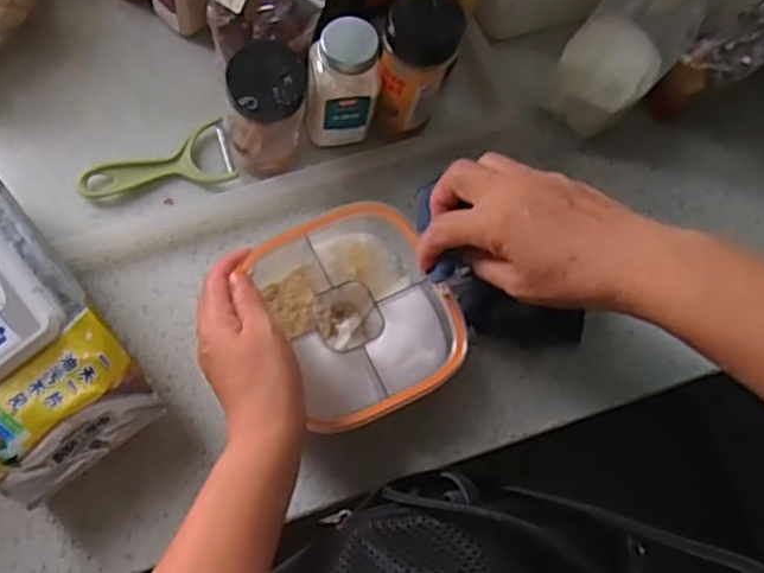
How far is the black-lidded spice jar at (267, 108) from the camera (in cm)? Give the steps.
Endpoints: (264, 40), (273, 175)
True size: about 10.5 cm
Apparent size = sqrt((273 - 264)^2 + (175 - 40)^2) = 135 px
Focal length: about 720 px
Distance = focal length * true size / apparent size = 720 * 10.5 / 135 = 56.0 cm
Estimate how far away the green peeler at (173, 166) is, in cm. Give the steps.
Endpoints: (80, 195), (230, 147)
True size: about 12.9 cm
Apparent size = sqrt((230 - 80)^2 + (195 - 147)^2) = 157 px
Distance = focal length * true size / apparent size = 720 * 12.9 / 157 = 59.2 cm
